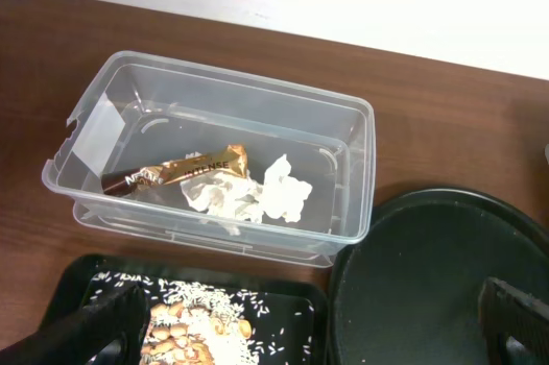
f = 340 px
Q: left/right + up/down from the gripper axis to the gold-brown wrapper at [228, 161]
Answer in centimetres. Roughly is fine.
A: 10 centimetres left; 9 centimetres down
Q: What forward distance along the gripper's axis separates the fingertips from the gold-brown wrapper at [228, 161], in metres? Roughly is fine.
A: Approximately 0.30 metres
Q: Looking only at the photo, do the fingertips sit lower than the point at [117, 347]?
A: No
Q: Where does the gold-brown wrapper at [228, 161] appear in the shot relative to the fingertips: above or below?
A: Above
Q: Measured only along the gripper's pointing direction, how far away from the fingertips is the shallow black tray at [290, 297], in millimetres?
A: Approximately 222 millimetres
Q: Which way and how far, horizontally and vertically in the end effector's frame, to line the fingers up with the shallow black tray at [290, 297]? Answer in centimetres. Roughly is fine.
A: 3 centimetres left; 23 centimetres down
